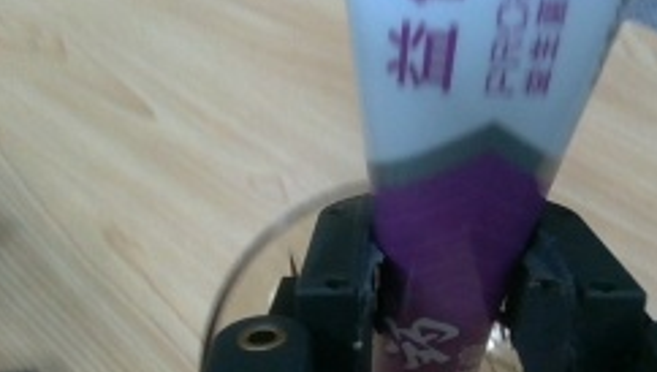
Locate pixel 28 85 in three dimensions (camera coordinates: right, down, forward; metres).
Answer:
(-0.151, -0.050, 0.317)

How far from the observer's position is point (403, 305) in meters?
0.089

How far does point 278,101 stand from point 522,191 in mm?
226

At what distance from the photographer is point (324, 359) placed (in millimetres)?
74

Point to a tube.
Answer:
[462, 99]

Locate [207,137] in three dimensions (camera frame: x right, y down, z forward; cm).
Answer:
(-5.5, -2.2, 28.3)

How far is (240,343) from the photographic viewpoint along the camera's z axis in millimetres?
69

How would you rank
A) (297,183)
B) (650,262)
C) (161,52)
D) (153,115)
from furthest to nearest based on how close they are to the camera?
(161,52) → (153,115) → (297,183) → (650,262)

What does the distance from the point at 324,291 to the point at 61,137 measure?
25.5cm

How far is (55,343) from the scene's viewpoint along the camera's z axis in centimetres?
23.0

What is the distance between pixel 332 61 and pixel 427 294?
234 mm

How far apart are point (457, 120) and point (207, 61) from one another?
263mm

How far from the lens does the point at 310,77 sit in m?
0.300

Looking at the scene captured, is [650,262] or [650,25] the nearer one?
[650,262]

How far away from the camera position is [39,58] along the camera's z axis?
328 mm

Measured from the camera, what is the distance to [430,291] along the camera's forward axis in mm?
86

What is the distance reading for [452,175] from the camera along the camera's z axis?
74 millimetres

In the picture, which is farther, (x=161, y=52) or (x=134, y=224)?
(x=161, y=52)
